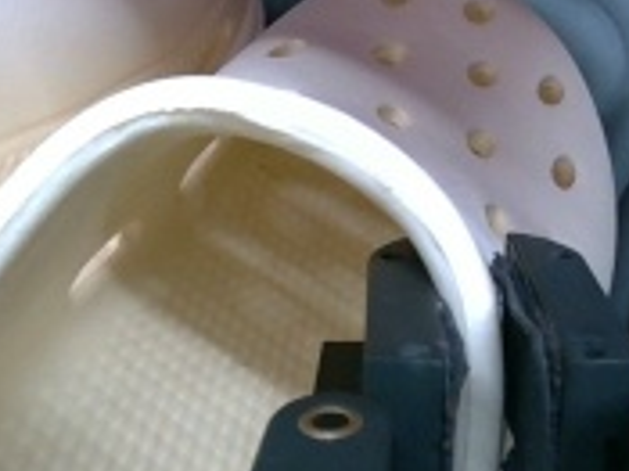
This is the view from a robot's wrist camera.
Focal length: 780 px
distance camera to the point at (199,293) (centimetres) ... 18.8
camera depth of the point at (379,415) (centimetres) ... 7.2
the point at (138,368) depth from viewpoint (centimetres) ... 17.8
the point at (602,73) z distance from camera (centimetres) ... 25.3
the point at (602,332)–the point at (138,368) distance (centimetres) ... 12.2
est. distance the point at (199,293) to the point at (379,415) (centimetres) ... 12.1
